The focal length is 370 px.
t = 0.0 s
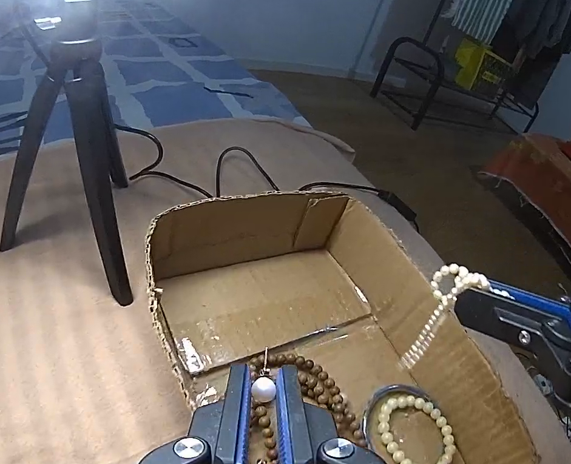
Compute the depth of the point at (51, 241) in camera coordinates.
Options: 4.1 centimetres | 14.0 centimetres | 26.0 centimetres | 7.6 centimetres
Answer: 26.0 centimetres
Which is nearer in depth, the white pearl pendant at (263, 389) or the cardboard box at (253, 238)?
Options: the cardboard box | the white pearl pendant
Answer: the white pearl pendant
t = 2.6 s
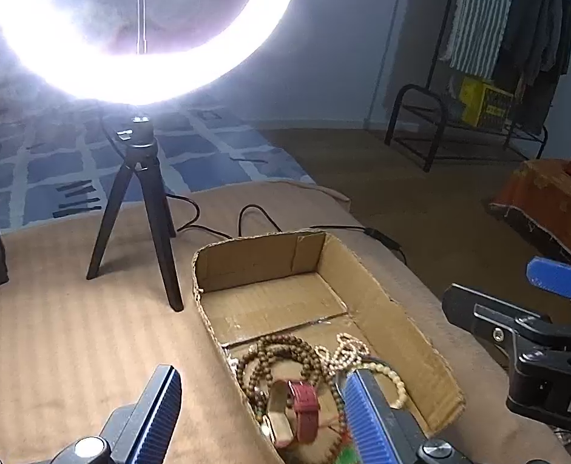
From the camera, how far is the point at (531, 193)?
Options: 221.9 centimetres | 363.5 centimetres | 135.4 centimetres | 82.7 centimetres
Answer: 135.4 centimetres
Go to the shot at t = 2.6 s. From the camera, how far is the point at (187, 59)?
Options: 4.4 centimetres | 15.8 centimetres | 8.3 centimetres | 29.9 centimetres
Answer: 29.9 centimetres
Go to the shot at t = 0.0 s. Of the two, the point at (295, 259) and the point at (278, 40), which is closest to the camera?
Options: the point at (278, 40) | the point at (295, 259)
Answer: the point at (295, 259)
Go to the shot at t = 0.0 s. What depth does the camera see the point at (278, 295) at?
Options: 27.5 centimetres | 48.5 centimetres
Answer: 27.5 centimetres
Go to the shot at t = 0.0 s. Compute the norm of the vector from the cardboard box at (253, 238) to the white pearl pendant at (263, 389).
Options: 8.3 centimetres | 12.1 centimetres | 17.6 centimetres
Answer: 17.6 centimetres
